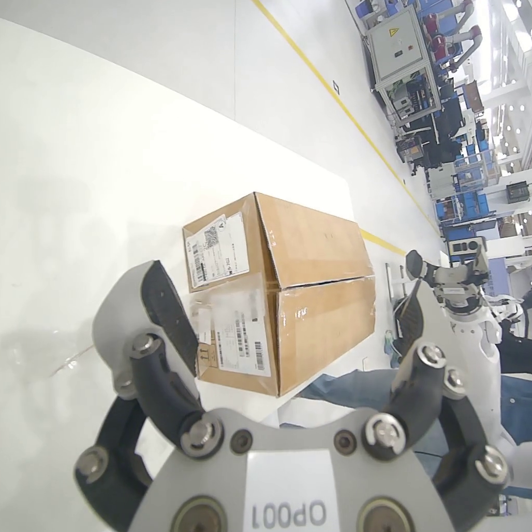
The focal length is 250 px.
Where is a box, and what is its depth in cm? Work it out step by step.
Location: (282, 283)
Edge pixels: (273, 197), (291, 388)
Apparent size = sqrt((291 - 273)^2 + (388 - 197)^2) = 192 px
True size ≈ 22.9 cm
Depth = focal length * true size / apparent size = 250 * 22.9 / 192 = 29.8 cm
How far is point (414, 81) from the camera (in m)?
4.026
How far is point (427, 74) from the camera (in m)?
3.652
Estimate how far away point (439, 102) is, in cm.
412.0
